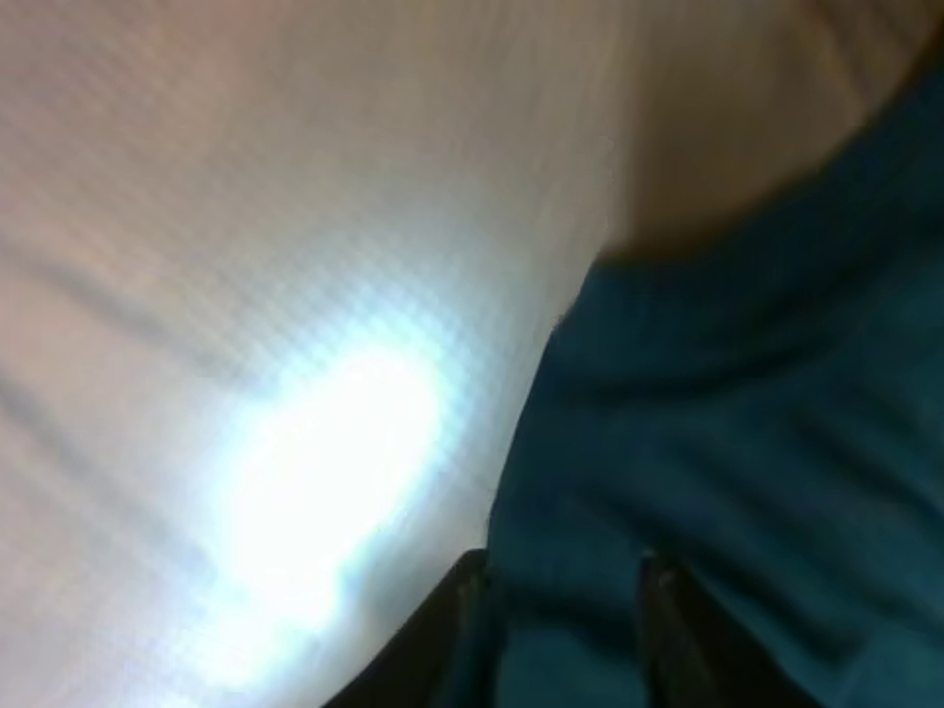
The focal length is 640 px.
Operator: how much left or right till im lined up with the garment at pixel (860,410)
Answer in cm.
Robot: Right: 9.5 centimeters.
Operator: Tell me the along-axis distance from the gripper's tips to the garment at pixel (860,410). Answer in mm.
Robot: 106 millimeters.
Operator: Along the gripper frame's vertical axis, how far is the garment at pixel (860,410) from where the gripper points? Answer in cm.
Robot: Down: 3.4 centimeters.
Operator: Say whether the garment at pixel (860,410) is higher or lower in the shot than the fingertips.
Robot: Higher.
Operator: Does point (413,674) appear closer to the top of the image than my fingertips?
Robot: No.
